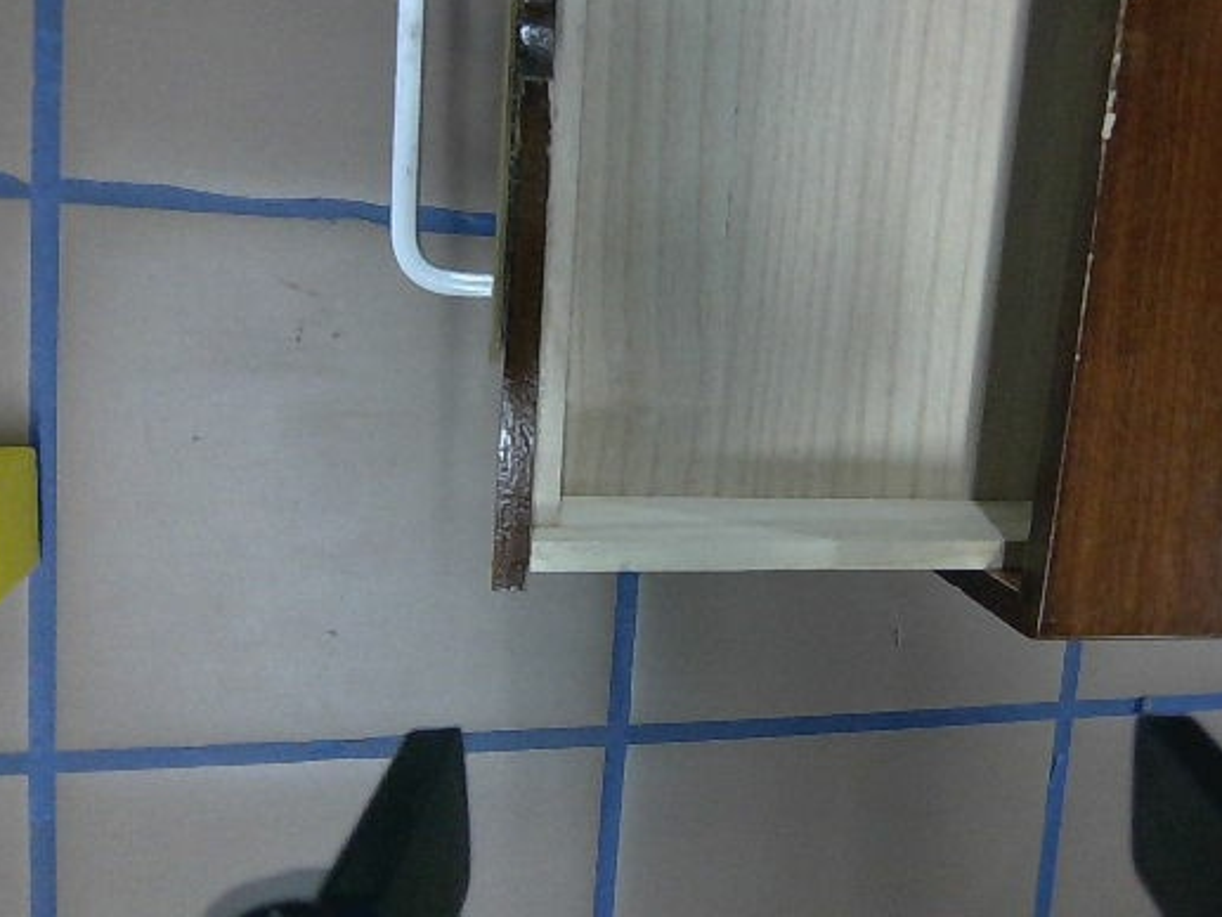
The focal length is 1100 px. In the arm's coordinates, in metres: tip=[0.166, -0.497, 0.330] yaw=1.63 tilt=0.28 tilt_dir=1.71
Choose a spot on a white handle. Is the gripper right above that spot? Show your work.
White handle: at (424, 272)
Where the gripper would land: (564, 469)
Error right in the image ≈ -0.044 m
Error up in the image ≈ 0.069 m
Image right, in the arm's axes = (cos(yaw), sin(yaw)) = (cos(1.63), sin(1.63)) = (-0.059, 0.998)
Image up, in the arm's axes = (-sin(yaw), cos(yaw)) = (-0.998, -0.059)
Move = error right × image right + error up × image up = -0.044 × (-0.059, 0.998) + 0.069 × (-0.998, -0.059) = (-0.066, -0.048) m
Goal = tip + move = (0.166, -0.497) + (-0.066, -0.048) = (0.100, -0.545) m
Distance to move = √((-0.066)² + (-0.048)²) = 0.082 m
Lined up (within 0.02 m)? 0.082 ≥ 0.02, so no
